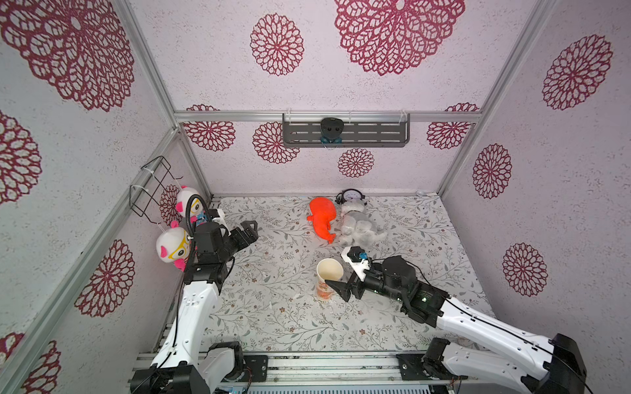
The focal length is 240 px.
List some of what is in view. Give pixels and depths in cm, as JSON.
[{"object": "small alarm clock", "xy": [347, 194], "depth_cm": 121.6}, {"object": "black wire basket", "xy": [146, 195], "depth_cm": 76.9}]
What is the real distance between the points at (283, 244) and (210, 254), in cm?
47.8
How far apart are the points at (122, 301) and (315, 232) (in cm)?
69.3
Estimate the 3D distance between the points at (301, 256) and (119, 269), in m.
0.599
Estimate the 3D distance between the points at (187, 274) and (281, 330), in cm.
41.2
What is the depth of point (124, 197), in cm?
71.3
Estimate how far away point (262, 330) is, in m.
0.831
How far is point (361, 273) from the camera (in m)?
0.614
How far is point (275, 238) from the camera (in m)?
1.076
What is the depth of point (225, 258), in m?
0.651
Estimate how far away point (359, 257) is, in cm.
59.0
